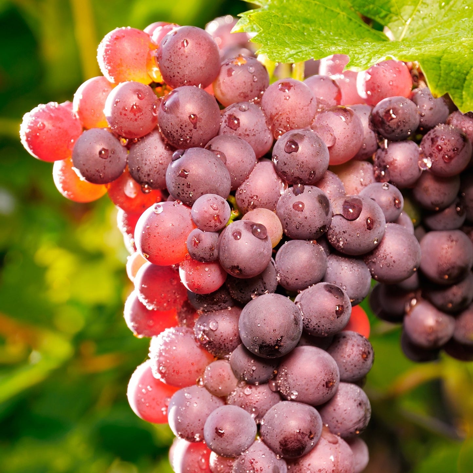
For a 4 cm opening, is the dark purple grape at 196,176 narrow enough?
Yes
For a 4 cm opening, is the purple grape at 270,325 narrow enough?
Yes
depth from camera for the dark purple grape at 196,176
Approx. 19.1 cm
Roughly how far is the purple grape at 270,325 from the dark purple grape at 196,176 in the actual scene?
Approx. 4.0 cm
